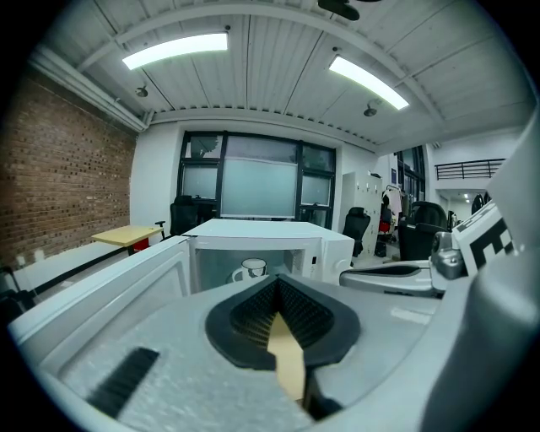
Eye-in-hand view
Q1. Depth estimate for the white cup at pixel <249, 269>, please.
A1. 35 cm.

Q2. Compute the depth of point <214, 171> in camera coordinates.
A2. 248 cm.

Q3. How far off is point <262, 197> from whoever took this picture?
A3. 268 cm.

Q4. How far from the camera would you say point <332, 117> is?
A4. 204 cm.

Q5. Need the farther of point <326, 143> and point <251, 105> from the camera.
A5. Point <326, 143>.

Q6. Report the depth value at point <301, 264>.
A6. 34 cm.

